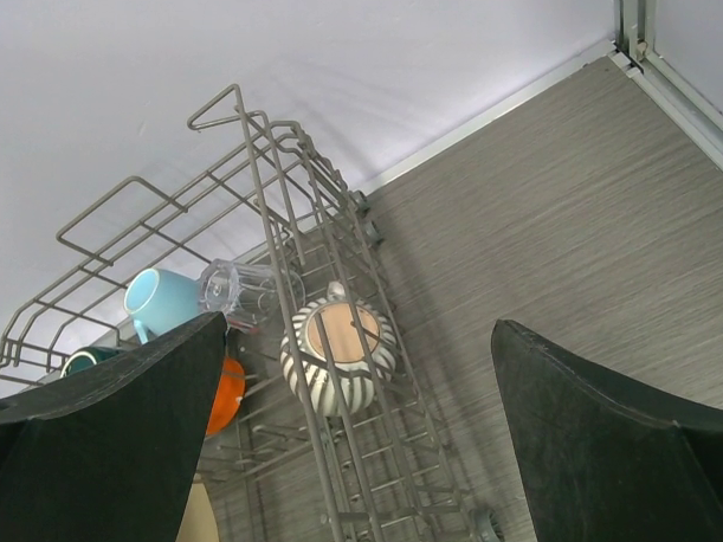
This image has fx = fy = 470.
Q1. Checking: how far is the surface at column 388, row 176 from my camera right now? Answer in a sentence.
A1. The surface at column 388, row 176 lies at roughly 590 millimeters from the camera.

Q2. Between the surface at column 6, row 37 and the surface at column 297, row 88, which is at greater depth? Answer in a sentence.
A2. As for the surface at column 6, row 37 and the surface at column 297, row 88, the farther away is the surface at column 297, row 88.

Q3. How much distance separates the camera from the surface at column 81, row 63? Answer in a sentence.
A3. The surface at column 81, row 63 lies at roughly 415 millimeters from the camera.

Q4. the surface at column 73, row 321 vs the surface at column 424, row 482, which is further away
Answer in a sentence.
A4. Measured from the camera, the farther of the surface at column 73, row 321 and the surface at column 424, row 482 is the surface at column 73, row 321.

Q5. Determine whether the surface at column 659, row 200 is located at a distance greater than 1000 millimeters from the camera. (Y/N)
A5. N.

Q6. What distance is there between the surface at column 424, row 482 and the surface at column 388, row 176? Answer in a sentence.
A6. The surface at column 424, row 482 and the surface at column 388, row 176 are 357 millimeters apart.

